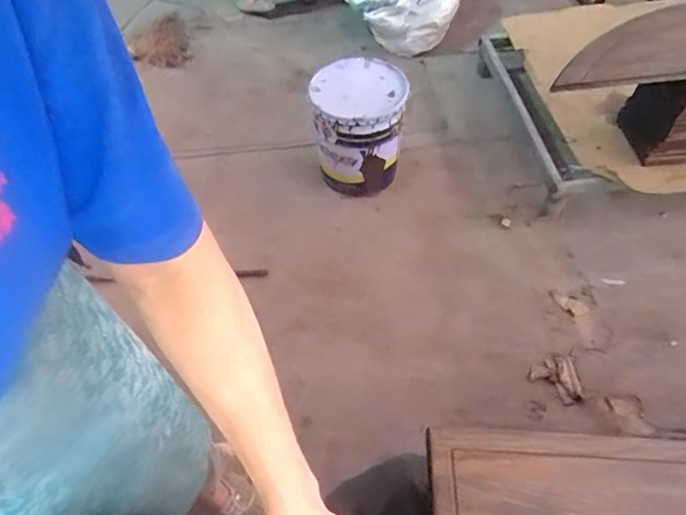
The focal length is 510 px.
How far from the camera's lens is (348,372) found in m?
1.355

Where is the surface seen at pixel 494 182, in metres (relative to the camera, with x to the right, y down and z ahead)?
(0.504, -0.251, 1.696)

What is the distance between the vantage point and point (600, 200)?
59.26 inches

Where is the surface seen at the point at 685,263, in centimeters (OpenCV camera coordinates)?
(103.0, 1.8, 152.9)

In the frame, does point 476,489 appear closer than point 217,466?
Yes

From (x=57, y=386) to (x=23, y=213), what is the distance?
0.791 feet

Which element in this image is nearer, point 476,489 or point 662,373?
point 476,489

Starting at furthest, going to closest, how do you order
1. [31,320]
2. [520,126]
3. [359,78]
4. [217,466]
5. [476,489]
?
[520,126]
[359,78]
[217,466]
[476,489]
[31,320]

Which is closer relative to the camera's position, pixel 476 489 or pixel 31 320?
pixel 31 320

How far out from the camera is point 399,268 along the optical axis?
1493mm

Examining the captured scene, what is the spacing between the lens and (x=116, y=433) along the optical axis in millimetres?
558

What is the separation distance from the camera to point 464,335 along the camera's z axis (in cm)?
137.6

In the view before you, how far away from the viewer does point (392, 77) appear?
143.8 cm

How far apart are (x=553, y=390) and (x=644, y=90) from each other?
2.872 feet

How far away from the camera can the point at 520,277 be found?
1.463 m

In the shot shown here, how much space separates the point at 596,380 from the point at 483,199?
659mm

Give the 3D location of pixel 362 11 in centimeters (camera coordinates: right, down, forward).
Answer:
(7.0, -90.5, 186.8)

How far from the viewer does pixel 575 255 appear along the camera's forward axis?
149.1 cm

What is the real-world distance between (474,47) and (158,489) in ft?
5.690

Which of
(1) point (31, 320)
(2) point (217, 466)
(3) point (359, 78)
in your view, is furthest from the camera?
(3) point (359, 78)

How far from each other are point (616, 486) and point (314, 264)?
1.101m

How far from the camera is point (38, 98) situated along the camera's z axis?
0.223 m
